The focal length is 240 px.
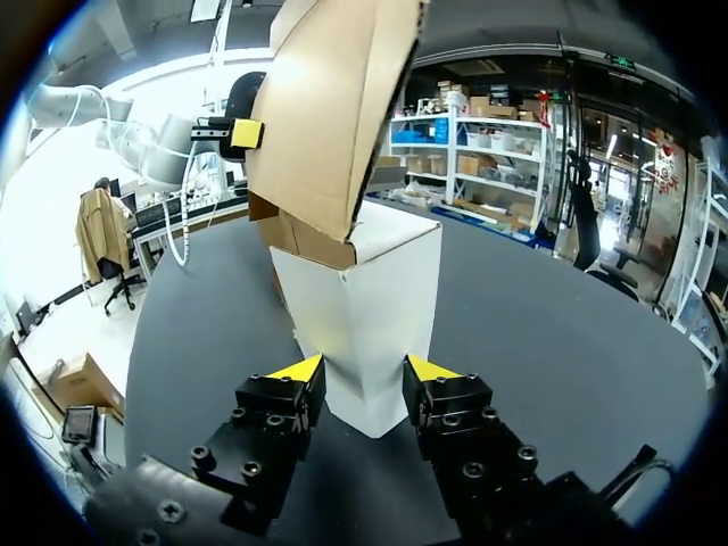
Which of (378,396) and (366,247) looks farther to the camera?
(378,396)

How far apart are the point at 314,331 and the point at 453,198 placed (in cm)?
305.0

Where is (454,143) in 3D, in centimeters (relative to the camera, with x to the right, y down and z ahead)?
(104.9, -154.6, 242.6)

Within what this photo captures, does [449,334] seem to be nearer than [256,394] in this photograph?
No

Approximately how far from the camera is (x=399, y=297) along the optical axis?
87 mm

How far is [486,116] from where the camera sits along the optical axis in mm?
1922

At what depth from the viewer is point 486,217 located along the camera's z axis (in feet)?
7.33

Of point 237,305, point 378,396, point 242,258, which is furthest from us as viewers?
point 242,258

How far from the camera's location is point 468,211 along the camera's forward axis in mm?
2428

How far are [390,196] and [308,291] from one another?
3.13 meters

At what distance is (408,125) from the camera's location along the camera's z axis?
312.5 cm

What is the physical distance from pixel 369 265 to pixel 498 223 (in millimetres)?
2562

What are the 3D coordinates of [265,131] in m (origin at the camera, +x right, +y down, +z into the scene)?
(-0.074, -0.104, 0.142)

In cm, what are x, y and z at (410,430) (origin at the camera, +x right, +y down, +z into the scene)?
(3.0, 10.8, 13.8)

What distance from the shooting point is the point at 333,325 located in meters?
0.09

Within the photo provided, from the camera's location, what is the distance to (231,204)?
1.16 metres

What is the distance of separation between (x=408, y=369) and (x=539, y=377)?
16.3 centimetres

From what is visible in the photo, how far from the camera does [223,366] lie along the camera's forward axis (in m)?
0.18

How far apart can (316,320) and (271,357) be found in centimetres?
13.8

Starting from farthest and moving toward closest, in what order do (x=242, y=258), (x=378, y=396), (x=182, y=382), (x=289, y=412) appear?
(x=242, y=258), (x=182, y=382), (x=378, y=396), (x=289, y=412)

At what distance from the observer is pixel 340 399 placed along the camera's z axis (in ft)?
0.40

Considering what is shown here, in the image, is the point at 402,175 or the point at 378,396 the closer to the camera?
the point at 378,396

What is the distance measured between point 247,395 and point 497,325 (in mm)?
249
